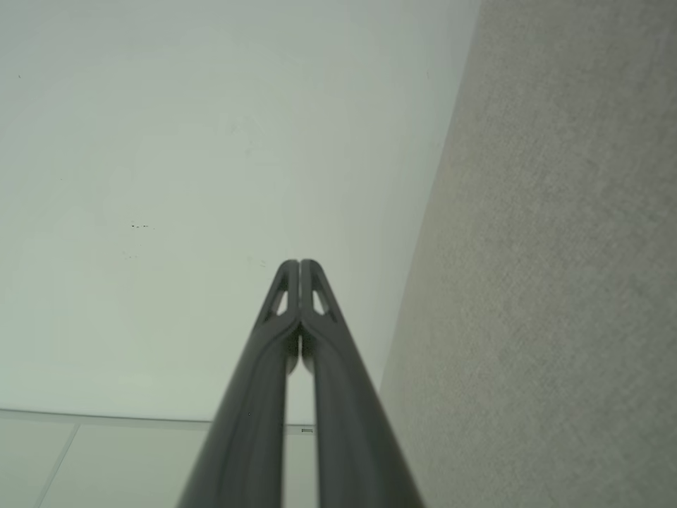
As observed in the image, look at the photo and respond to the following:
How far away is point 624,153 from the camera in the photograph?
0.163 m

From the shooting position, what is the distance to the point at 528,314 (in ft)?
0.733

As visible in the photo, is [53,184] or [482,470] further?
[53,184]

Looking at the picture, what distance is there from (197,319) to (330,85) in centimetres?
63.4

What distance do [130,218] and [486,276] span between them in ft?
2.206

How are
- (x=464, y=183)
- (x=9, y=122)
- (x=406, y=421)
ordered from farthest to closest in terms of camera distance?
(x=9, y=122) → (x=406, y=421) → (x=464, y=183)

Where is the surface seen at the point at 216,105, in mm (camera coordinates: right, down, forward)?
(-201, -247, 544)

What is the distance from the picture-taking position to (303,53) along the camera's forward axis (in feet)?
1.680

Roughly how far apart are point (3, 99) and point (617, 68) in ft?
2.649

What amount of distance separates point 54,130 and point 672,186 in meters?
0.782

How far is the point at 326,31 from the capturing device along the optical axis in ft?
1.633

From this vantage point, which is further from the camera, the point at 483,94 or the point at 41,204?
the point at 41,204

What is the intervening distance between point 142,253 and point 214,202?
0.740ft

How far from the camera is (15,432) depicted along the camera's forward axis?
0.811 meters

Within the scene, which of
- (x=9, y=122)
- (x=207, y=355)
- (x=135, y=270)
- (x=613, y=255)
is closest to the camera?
(x=613, y=255)

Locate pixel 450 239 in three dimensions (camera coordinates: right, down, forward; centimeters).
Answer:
(10.4, -1.4, 33.8)

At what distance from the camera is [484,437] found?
26.6cm

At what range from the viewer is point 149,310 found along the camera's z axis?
816mm

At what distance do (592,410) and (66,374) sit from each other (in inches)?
49.47

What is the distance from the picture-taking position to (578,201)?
0.616ft

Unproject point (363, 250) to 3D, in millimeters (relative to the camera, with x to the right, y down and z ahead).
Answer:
(51, -8, 745)

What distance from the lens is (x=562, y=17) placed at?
0.196m

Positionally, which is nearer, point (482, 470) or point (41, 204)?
point (482, 470)
